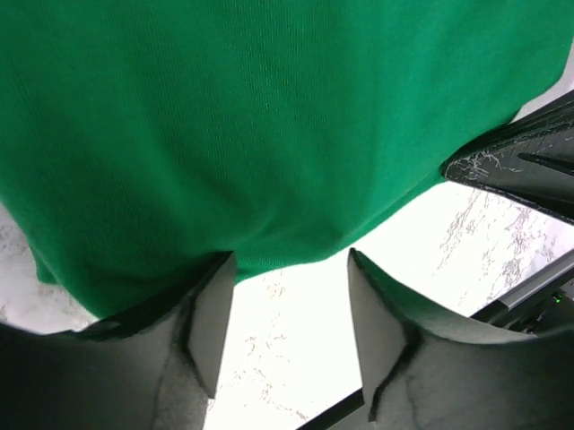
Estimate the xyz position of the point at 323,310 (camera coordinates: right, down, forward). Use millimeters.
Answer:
(19, 58, 217)

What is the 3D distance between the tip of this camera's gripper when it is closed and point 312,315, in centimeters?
7.8

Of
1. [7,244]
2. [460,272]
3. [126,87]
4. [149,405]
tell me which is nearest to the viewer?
[149,405]

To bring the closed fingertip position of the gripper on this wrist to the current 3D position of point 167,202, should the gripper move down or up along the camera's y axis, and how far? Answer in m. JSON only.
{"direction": "up", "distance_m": 0.023}

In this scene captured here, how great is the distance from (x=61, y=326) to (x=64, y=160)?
7.7cm

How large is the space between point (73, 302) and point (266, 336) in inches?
4.12

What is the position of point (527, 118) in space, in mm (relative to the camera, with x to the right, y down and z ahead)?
(113, -47, 167)

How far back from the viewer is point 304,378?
248mm

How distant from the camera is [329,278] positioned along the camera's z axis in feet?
0.666

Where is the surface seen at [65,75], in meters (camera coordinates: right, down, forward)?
(-0.053, -0.033, 0.082)

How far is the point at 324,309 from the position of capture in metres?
0.217

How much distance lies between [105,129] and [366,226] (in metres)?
0.129

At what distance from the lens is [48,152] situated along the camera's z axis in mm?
88

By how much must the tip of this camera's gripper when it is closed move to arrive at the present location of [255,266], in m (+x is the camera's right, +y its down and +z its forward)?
(-0.015, 0.004, 0.006)

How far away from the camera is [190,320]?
0.290 ft

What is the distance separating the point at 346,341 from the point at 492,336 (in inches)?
7.97

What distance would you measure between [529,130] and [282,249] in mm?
125

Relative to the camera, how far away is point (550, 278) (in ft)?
1.380

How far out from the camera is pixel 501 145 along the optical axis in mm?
168

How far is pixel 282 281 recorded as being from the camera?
0.184m

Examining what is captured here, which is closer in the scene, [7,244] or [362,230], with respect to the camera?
[7,244]

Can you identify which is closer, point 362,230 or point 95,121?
point 95,121

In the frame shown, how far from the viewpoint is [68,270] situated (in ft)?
0.340

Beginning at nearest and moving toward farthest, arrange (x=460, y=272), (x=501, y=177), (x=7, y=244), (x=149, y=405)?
(x=149, y=405), (x=7, y=244), (x=501, y=177), (x=460, y=272)

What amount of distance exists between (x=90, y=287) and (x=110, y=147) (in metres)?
0.046

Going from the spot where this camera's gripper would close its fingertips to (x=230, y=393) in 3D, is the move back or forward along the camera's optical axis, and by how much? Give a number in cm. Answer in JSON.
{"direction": "forward", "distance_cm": 6.3}
